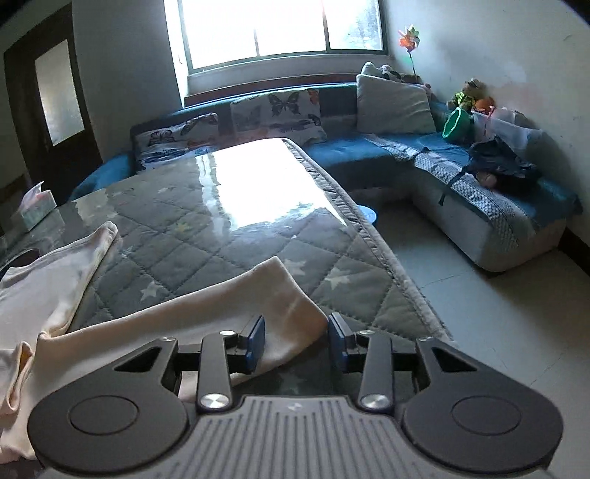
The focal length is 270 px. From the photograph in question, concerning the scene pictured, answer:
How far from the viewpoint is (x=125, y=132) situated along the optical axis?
5.163 feet

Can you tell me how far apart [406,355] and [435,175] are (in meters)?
1.33

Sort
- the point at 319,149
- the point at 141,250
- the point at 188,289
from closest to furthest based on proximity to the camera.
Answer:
the point at 188,289, the point at 141,250, the point at 319,149

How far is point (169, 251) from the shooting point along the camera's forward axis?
267 millimetres

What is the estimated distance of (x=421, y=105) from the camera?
1.62 meters

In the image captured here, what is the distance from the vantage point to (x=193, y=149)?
1.54 m

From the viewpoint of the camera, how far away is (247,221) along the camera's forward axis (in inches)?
11.55

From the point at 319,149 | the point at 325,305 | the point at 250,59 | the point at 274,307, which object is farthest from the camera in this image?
the point at 250,59

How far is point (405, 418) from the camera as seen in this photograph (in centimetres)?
4.9

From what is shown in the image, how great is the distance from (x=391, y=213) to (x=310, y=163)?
1186 mm

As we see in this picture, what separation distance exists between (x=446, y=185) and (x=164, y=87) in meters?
1.87

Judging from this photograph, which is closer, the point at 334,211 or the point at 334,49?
the point at 334,211

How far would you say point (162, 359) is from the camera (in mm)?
71

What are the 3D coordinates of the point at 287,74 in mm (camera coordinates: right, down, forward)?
(-69, -1648, 2100)

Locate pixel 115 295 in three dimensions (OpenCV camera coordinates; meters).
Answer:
(-0.171, 0.038, 0.219)

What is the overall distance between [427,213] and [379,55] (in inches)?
76.79

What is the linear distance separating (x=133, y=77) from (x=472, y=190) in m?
2.17

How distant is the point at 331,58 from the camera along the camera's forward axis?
2.08 metres

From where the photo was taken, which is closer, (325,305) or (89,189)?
(325,305)

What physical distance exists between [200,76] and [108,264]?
240.9 cm

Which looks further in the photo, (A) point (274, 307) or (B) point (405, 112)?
(B) point (405, 112)

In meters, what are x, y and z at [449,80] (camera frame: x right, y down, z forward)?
(1.196, -1.361, 1.551)

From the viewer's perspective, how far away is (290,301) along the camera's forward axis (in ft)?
0.53
